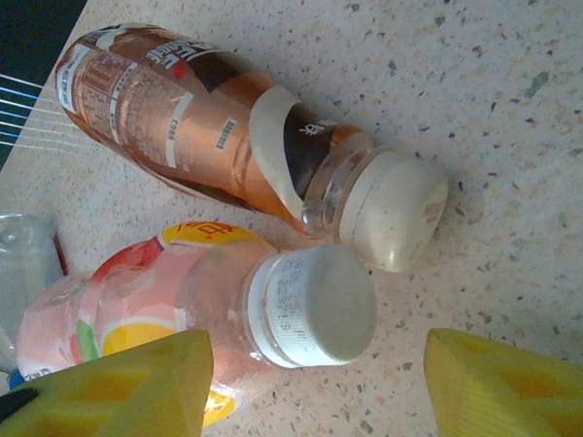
Is pulling the brown bottle at (187, 109) to the right in the photo a way to move it away from the pink-labelled bottle at (277, 311)? no
If the photo is rotated 90 degrees clockwise, which ends up farther left: the pink-labelled bottle at (277, 311) or the brown bottle at (187, 109)? the pink-labelled bottle
Would a coin placed midway between the pink-labelled bottle at (277, 311) and the brown bottle at (187, 109) be on the right of the brown bottle at (187, 109) in the photo? yes
